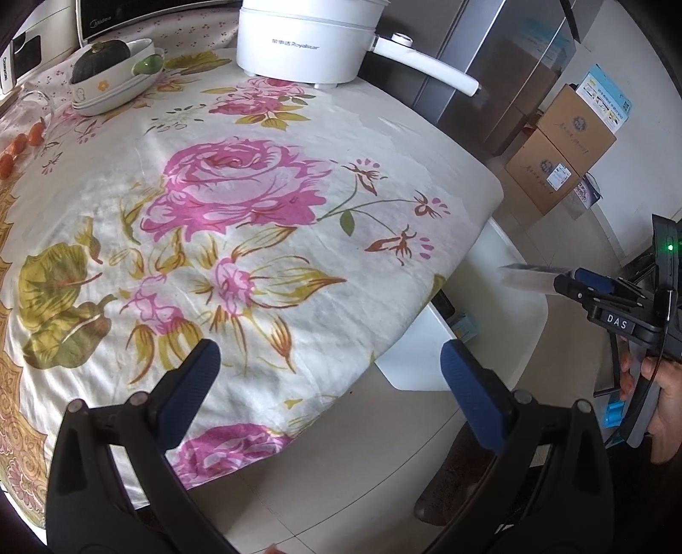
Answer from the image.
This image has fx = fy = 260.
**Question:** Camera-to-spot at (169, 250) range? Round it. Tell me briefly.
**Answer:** Somewhere near 17 centimetres.

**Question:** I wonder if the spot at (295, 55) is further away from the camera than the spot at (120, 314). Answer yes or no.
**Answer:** Yes

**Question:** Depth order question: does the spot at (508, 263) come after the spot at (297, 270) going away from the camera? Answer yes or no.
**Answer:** Yes

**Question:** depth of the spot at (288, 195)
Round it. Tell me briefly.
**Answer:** Somewhere near 21 centimetres.

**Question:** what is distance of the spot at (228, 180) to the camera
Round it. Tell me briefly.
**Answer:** Maybe 21 centimetres.

